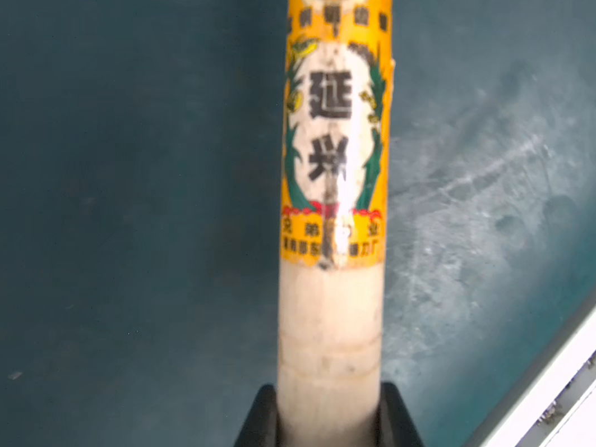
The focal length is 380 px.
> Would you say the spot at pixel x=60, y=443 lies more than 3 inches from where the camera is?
yes
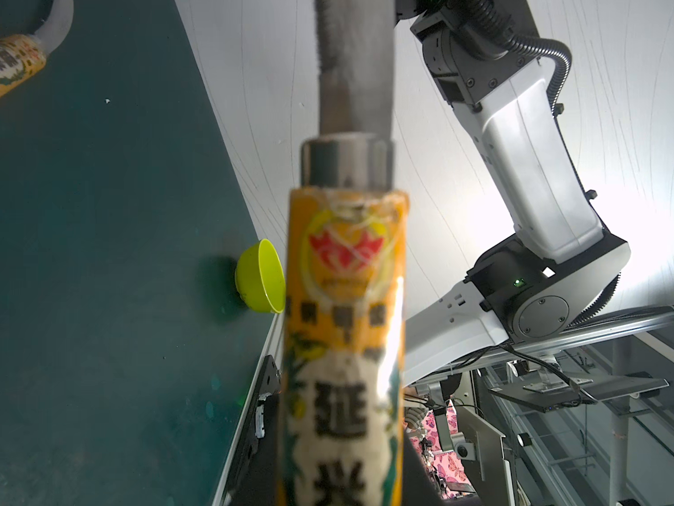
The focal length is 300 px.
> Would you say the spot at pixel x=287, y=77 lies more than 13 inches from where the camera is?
yes
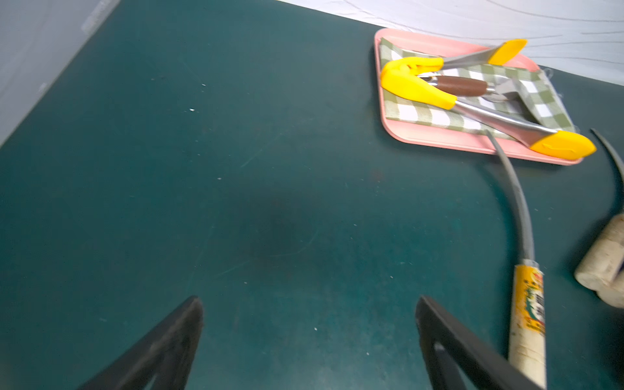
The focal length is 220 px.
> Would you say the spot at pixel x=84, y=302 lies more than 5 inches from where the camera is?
yes
